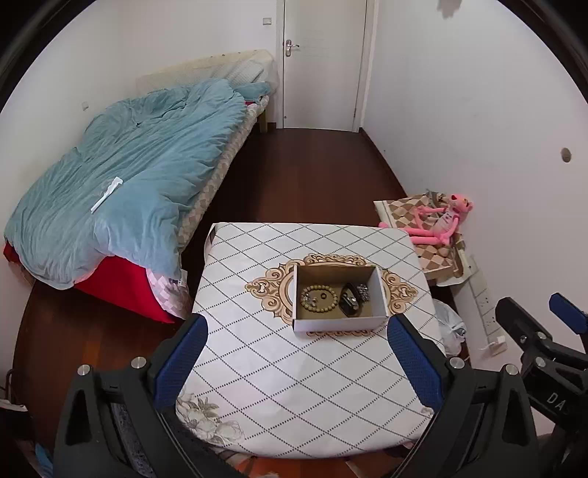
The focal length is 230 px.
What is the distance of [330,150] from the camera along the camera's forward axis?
1.936m

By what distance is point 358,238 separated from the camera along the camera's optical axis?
0.612 m

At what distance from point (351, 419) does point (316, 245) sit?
42.6 centimetres

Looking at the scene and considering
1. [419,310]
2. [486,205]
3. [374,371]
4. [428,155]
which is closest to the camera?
[374,371]

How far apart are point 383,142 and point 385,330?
1.802 meters

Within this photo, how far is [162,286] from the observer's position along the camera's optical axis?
0.544 m

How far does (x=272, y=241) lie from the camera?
0.599 meters

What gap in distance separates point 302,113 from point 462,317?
2.369 metres

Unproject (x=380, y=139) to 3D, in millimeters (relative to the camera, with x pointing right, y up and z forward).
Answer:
(769, 1009, 1776)

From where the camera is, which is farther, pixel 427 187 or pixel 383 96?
pixel 383 96

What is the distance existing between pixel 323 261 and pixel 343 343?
21.1 cm

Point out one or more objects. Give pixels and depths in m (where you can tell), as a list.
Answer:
- tan bead bracelet [318, 299]
- watch [348, 301]: 0.453 m
- table [279, 367]: 0.391 m

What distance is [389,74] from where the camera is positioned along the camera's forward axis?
1324mm

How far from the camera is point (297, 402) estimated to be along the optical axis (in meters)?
0.347

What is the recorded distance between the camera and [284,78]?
1.827 metres

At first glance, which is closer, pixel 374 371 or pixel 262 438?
pixel 262 438

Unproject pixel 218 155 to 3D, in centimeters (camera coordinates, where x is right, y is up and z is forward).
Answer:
(-31.8, 38.4, 82.4)

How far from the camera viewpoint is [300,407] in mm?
340
